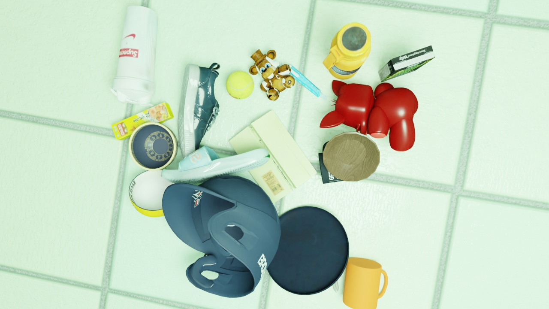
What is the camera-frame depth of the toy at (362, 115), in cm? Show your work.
Edge pixels: (324, 115), (414, 142)
Physical size across the line of sight ≈ 20.5 cm
Size in pixels = √((414 − 324)² + (142 − 115)²) = 94 px
Focal length ≈ 390 px
Distance from the camera = focal length × physical size / size in pixels = 390 × 20.5 / 94 = 85.1 cm
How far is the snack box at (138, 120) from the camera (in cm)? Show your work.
Edge pixels: (113, 133), (170, 108)
Physical size across the line of sight ≈ 15.1 cm
Size in pixels = √((170 − 113)² + (133 − 108)²) = 62 px
Distance from the camera = focal length × physical size / size in pixels = 390 × 15.1 / 62 = 95.0 cm
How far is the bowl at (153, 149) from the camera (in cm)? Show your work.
Edge pixels: (129, 146), (177, 146)
Physical size across the line of sight ≈ 11.5 cm
Size in pixels = 177 − 129 = 48 px
Distance from the camera = focal length × physical size / size in pixels = 390 × 11.5 / 48 = 93.4 cm
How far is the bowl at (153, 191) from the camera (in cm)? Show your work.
Edge pixels: (150, 170), (150, 217)
Physical size across the line of sight ≈ 10.9 cm
Size in pixels = 217 − 170 = 47 px
Distance from the camera = focal length × physical size / size in pixels = 390 × 10.9 / 47 = 90.4 cm
